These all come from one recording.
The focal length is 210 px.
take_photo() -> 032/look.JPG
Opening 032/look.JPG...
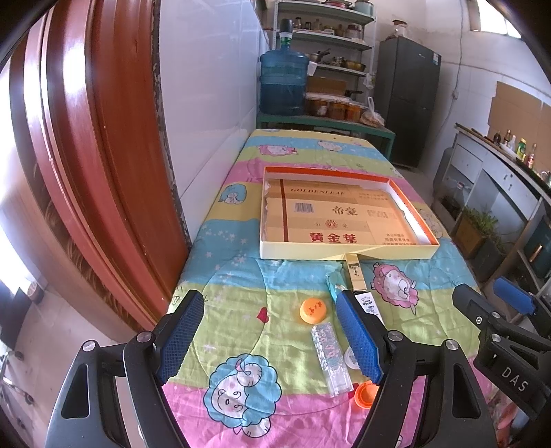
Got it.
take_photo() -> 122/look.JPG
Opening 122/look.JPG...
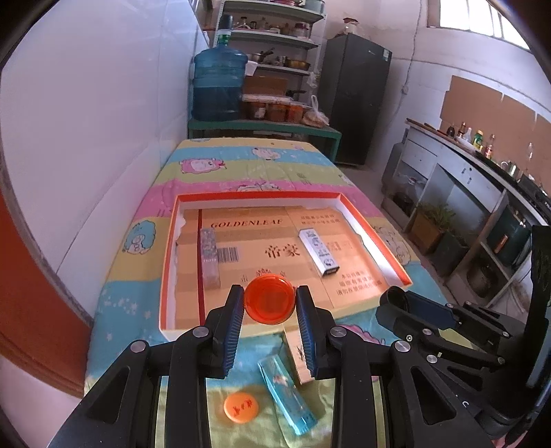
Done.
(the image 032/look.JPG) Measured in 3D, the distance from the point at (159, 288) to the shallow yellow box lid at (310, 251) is 202mm.
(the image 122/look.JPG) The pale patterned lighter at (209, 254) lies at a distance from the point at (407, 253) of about 336mm.
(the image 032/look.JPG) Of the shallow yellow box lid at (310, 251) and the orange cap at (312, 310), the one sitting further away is the shallow yellow box lid.
